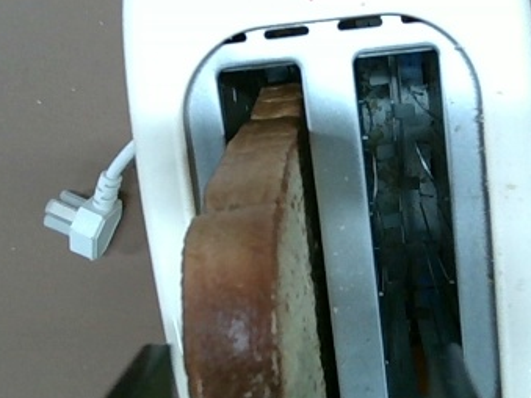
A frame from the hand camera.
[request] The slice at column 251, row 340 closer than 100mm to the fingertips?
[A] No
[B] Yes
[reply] [B] Yes
